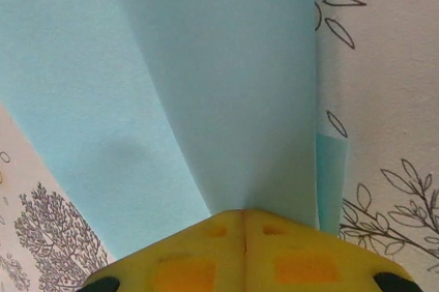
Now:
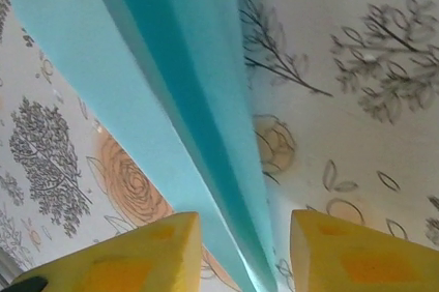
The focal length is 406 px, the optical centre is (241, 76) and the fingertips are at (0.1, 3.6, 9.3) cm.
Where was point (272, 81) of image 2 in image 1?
[430, 266]
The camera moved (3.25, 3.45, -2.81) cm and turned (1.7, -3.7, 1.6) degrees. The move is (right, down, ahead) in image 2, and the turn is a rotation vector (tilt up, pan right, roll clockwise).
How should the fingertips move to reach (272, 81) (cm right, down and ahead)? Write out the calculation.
In image 1: (430, 266)
Lens distortion: small
With the camera's turn undone = (430, 266) rotated by (-1.7, 3.7, -1.6) degrees = (472, 282)
Shift in y = 282 - 81 = 201 px
Pixels from centre = 282 - 76 = 206 px
Depth = (focal length · move down - pixels from centre · move ahead) / shift = (406 · 3.45 - 206 · (-2.81)) / 201 = (1400.7 - (-578.86)) / 201 = 1979.56 / 201 = 9.8 cm
Right of the camera = (x - centre x) · depth / focal length = (272 - 241) · 9.8 / 406 = 0.7 cm
Down from the camera = (y - centre y) · depth / focal length = (81 - 76) · 9.8 / 406 = 0.1 cm
Offset = (right, down, depth) - fingertips = (0.7, 0.1, 9.8) - (0.1, 3.6, 9.3) = (0.6, -3.5, 0.5) cm
Would closing now pinch that exact spot? no
